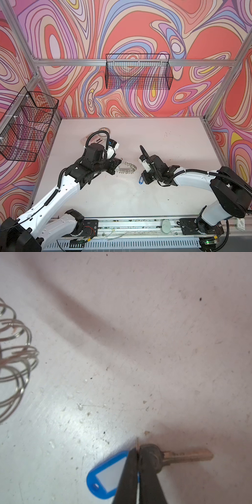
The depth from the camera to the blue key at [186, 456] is 11.1 cm.
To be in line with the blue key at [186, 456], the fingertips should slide 3.6 cm to the right.
